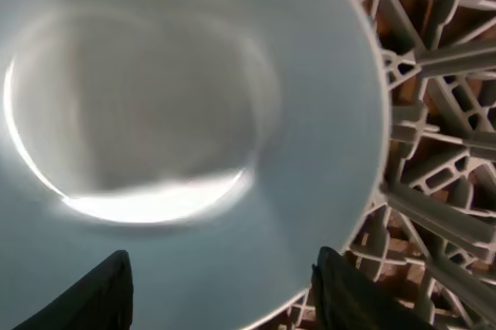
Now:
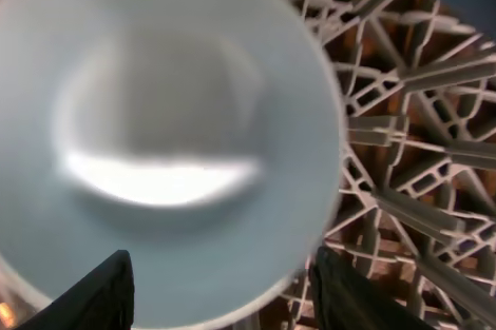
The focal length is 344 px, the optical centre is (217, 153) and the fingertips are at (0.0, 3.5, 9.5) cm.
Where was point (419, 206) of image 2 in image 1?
[433, 203]
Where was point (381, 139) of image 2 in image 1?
[410, 135]
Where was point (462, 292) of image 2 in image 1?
[474, 295]
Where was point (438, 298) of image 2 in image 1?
[447, 300]
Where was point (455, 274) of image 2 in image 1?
[468, 277]
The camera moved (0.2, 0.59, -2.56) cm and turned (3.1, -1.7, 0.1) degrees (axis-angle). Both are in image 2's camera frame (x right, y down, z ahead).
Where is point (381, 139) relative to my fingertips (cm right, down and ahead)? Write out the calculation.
Match in image 1: (410, 135)
Lens distortion: small
With the camera's turn undone = (410, 135) rotated by (-3.1, 1.7, -0.1) degrees = (423, 153)
Disparity in x = 423 - 381 = 42 px
Pixels from centre = 423 - 217 = 206 px
Depth = (focal length * move right - pixels from centre * move ahead) / disparity = (344 * 0.2 - 206 * (-2.56)) / 42 = (68.8 - (-527.36)) / 42 = 596.16 / 42 = 14.2 cm
Right of the camera = (x - centre x) * depth / focal length = (381 - 217) * 14.2 / 344 = 6.8 cm
Down from the camera = (y - centre y) * depth / focal length = (139 - 153) * 14.2 / 344 = -0.6 cm
Offset = (right, down, depth) - fingertips = (6.8, -0.6, 14.2) - (0.0, 3.5, 9.5) = (6.8, -4.1, 4.7) cm
Would closing now pinch that exact spot? no
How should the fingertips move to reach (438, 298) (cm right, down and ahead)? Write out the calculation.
Match in image 1: (447, 300)
Lens distortion: small
With the camera's turn undone = (447, 300) rotated by (-3.1, 1.7, -0.1) degrees = (469, 326)
Disparity in x = 469 - 438 = 31 px
Pixels from centre = 469 - 217 = 252 px
Depth = (focal length * move right - pixels from centre * move ahead) / disparity = (344 * 0.2 - 252 * (-2.56)) / 31 = (68.8 - (-645.12)) / 31 = 713.92 / 31 = 23.0 cm
Right of the camera ≈ 15.0 cm
Down from the camera ≈ 9.9 cm
Offset = (right, down, depth) - fingertips = (15.0, 9.9, 23.0) - (0.0, 3.5, 9.5) = (15.0, 6.4, 13.5) cm
Would closing now pinch that exact spot? no
